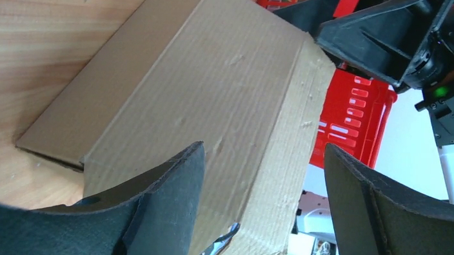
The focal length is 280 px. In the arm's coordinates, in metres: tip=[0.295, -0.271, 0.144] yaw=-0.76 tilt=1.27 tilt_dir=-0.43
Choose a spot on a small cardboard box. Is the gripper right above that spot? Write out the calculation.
Small cardboard box: pixel (207, 73)
Where the gripper would land: (164, 125)
Error right in the image ≈ 0.046 m
Error up in the image ≈ 0.016 m
Image right, in the arm's axes = (cos(yaw), sin(yaw)) = (cos(-0.76), sin(-0.76)) = (0.725, -0.689)
Image up, in the arm's axes = (-sin(yaw), cos(yaw)) = (0.689, 0.725)
Move = error right × image right + error up × image up = 0.046 × (0.725, -0.689) + 0.016 × (0.689, 0.725) = (0.044, -0.020) m
Target = tip + move = (0.295, -0.271) + (0.044, -0.020) = (0.339, -0.291) m
Distance to move = √(0.044² + (-0.020)²) = 0.048 m
Lined up (within 0.02 m)? 0.048 ≥ 0.02, so no
